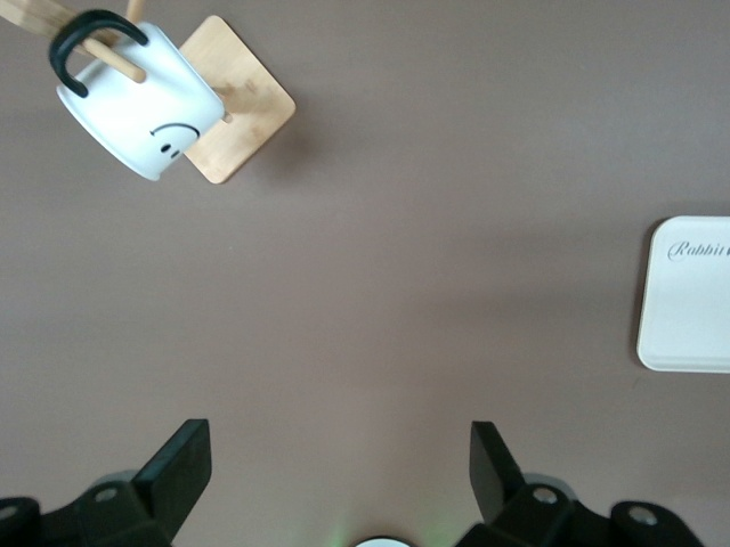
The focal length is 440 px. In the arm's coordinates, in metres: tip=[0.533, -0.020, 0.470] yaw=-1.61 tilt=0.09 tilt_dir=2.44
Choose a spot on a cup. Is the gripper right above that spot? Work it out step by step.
Cup: at (151, 120)
Spot straight below the gripper: (380, 267)
Offset right in the image ~ -0.163 m
Offset up in the image ~ 0.156 m
Image right, in the arm's axes = (cos(yaw), sin(yaw)) = (cos(-1.61), sin(-1.61)) = (-0.039, -0.999)
Image up, in the arm's axes = (-sin(yaw), cos(yaw)) = (0.999, -0.039)
Move = offset right * image right + offset up * image up = -0.163 * (-0.039, -0.999) + 0.156 * (0.999, -0.039) = (0.162, 0.157) m
New position = tip + move = (0.533, -0.020) + (0.162, 0.157) = (0.695, 0.137) m
Length of the move = sqrt(0.162**2 + 0.157**2) = 0.226 m
Lined up (within 0.02 m)? 0.226 >= 0.02, so no
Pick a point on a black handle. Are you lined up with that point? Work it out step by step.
Black handle: at (89, 22)
Spot straight below the gripper: (380, 267)
Offset right in the image ~ -0.177 m
Offset up in the image ~ 0.211 m
Image right, in the arm's axes = (cos(yaw), sin(yaw)) = (cos(-1.61), sin(-1.61)) = (-0.039, -0.999)
Image up, in the arm's axes = (-sin(yaw), cos(yaw)) = (0.999, -0.039)
Move = offset right * image right + offset up * image up = -0.177 * (-0.039, -0.999) + 0.211 * (0.999, -0.039) = (0.218, 0.169) m
New position = tip + move = (0.533, -0.020) + (0.218, 0.169) = (0.751, 0.149) m
Length of the move = sqrt(0.218**2 + 0.169**2) = 0.276 m
Lined up (within 0.02 m)? 0.276 >= 0.02, so no
